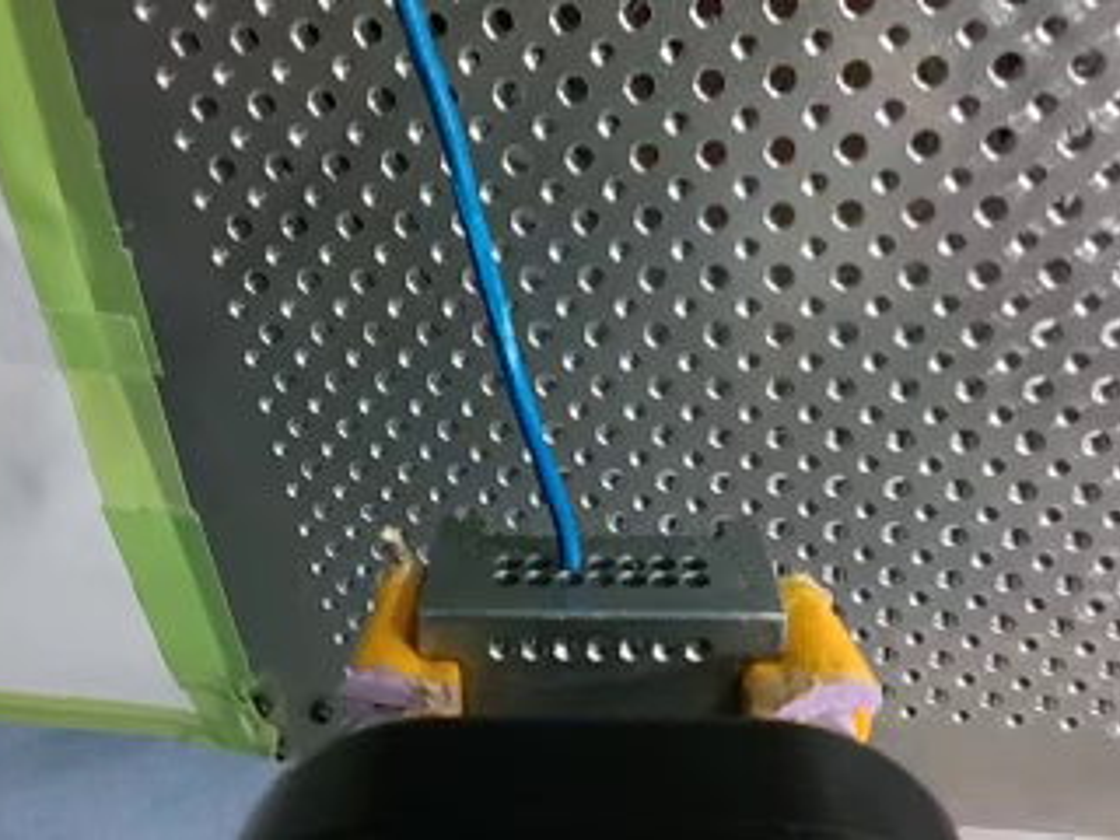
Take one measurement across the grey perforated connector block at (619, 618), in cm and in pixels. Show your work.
Actual size ≈ 3.9 cm
Edge pixels: (421, 616), (781, 621)
Size in the image = √((781 - 421)² + (621 - 616)²) = 360 px
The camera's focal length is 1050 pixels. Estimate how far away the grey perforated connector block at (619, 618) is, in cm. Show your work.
Depth = focal length × actual size / size in the image = 1050 × 3.9 / 360 = 11.4 cm
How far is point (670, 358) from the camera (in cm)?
35.2
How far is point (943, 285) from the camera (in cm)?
32.0
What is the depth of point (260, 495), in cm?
42.2
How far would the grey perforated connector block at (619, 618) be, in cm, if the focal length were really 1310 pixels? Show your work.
Depth = focal length × actual size / size in the image = 1310 × 3.9 / 360 = 14.2 cm
